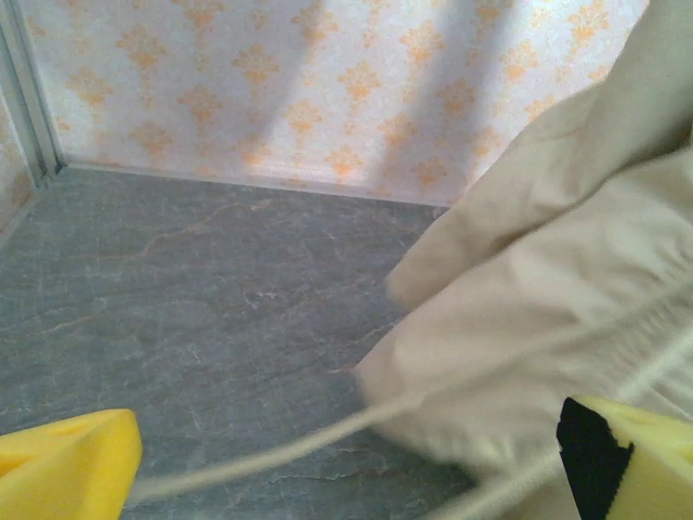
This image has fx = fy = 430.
Depth of the drawstring seen at (271, 455) from the viewer?
Answer:
35.4 cm
I want to know how far point (498, 42) is from the camera.
Answer:
56.8 cm
Is distance camera to point (162, 18) smaller than 80 cm? True or false?
Answer:
True
What depth does the camera see point (276, 186) at?
Answer:
64.8 cm
what is the distance from camera to point (364, 441) minus the distance to point (48, 434)
Answer:
30.1 cm
Find the depth of point (370, 86).
Answer:
59.3 cm
Say the depth of point (336, 288).
Answer:
51.2 cm
